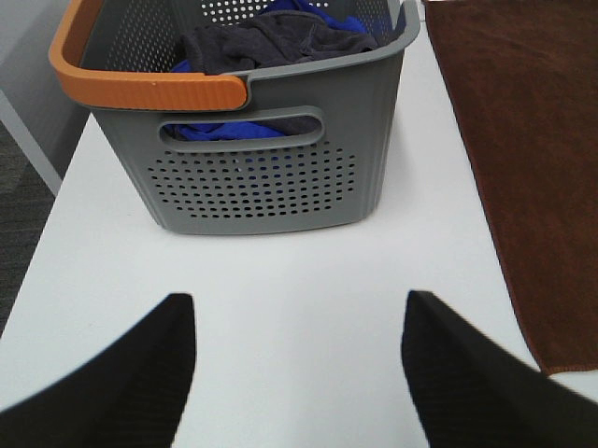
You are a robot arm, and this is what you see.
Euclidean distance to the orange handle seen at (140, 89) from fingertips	23.3 centimetres
